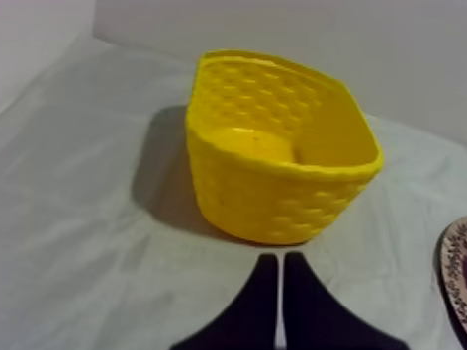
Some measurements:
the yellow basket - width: 164 mm
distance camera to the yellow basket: 312 mm
